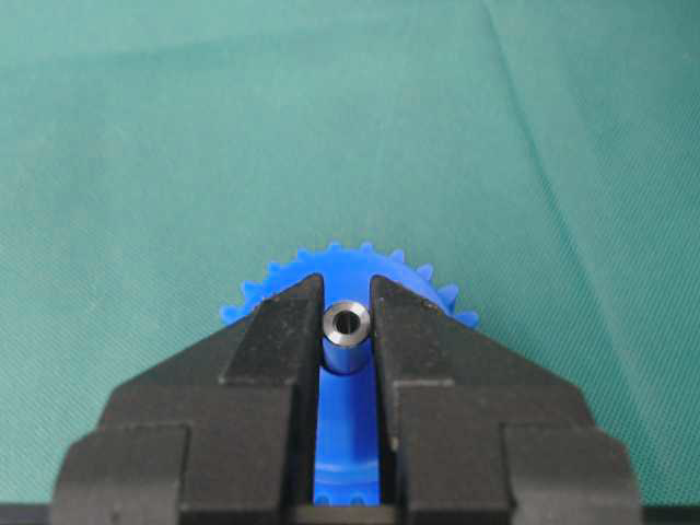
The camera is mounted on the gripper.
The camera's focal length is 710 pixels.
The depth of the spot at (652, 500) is 200 millimetres.
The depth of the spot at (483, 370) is 100 millimetres.
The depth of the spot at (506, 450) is 80 millimetres.
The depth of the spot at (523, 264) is 236 millimetres.
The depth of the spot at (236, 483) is 78 millimetres.
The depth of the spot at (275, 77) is 278 millimetres.
